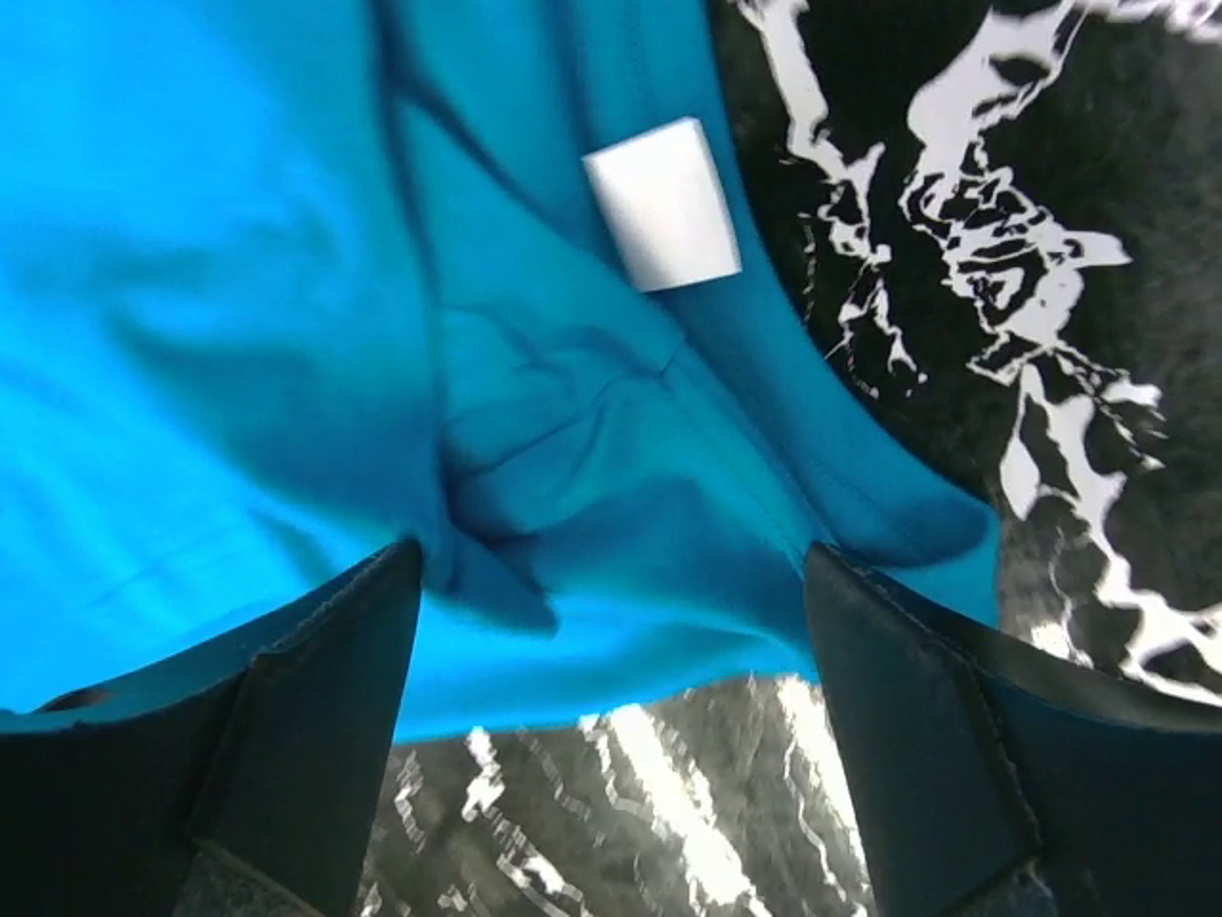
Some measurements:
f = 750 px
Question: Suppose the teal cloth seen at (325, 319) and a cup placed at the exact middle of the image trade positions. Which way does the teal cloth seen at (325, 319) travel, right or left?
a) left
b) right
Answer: b

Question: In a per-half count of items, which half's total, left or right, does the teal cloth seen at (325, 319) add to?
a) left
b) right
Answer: a

